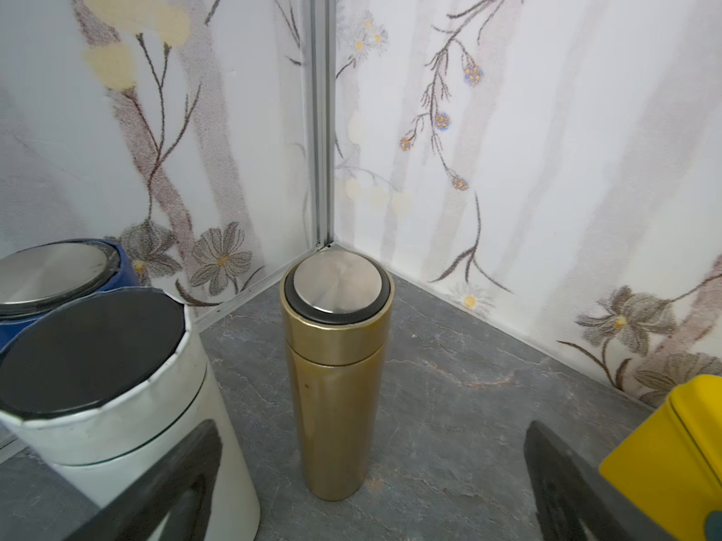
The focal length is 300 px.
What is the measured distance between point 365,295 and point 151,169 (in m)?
0.333

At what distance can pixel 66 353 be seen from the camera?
12.0cm

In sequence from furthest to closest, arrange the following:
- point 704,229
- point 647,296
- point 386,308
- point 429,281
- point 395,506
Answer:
point 429,281
point 647,296
point 704,229
point 395,506
point 386,308

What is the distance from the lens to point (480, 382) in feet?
1.174

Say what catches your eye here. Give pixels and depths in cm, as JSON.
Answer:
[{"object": "white thermos", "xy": [123, 398], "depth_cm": 11.0}, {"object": "gold thermos", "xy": [336, 374], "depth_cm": 16.4}]

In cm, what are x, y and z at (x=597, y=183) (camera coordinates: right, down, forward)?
(26.6, -9.2, 32.3)

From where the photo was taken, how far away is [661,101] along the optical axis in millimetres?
268

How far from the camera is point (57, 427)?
0.342ft

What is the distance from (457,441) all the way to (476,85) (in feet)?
1.238

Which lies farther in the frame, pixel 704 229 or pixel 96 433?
pixel 704 229

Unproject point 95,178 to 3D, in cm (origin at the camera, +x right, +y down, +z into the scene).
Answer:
(-26.8, -8.8, 32.1)

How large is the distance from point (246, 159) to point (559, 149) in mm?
405

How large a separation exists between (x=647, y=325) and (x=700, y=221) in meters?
0.127

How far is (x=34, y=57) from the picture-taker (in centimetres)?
26.0

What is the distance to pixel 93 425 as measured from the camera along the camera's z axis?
10.8 cm

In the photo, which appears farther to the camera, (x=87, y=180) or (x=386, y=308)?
(x=87, y=180)

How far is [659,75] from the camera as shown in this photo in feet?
0.858

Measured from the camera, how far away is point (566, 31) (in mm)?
285
